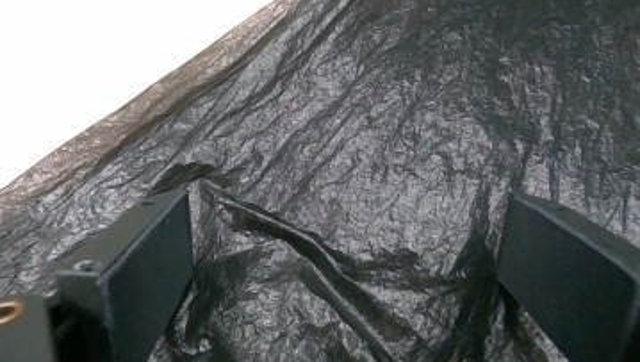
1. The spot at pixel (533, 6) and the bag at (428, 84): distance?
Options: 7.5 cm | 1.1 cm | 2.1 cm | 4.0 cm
7.5 cm
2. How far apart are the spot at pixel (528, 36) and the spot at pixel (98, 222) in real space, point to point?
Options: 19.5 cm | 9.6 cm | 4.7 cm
19.5 cm
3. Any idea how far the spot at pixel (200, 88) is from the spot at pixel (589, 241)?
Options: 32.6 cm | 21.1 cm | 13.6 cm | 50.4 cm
13.6 cm
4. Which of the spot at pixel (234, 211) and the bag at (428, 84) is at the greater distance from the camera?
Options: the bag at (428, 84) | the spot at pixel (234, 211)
the bag at (428, 84)
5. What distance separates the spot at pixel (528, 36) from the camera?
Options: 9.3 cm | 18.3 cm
18.3 cm
